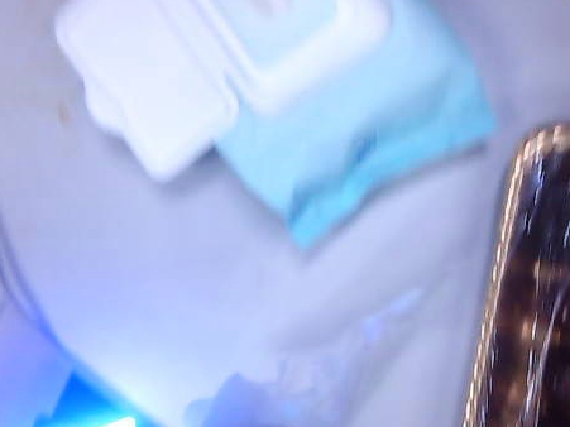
Is distance camera to the gold-rimmed tray seen at (489,351) smaller than 0.1 meters? Return JSON.
Answer: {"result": false}
quick check: the spot at (319,9) or the spot at (306,308) closer to cam? Return JSON.
Answer: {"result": "spot at (319,9)"}
What's the depth to the spot at (345,224)? In metres, please. Return JSON.
Answer: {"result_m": 0.308}
How far off is the spot at (41,220) from whoever took this picture? In metres, please. Return JSON.
Answer: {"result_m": 0.339}
Length of the straight line joining the spot at (41,383) and the gold-rimmed tray seen at (489,351)? In metres, please. Return JSON.
Answer: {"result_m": 0.247}
The spot at (169,114) nearer to the lens than the spot at (41,383)? Return JSON.
Answer: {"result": true}
what is distance of the spot at (119,152) to the camera
In metres, please. Return JSON.
Answer: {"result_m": 0.334}
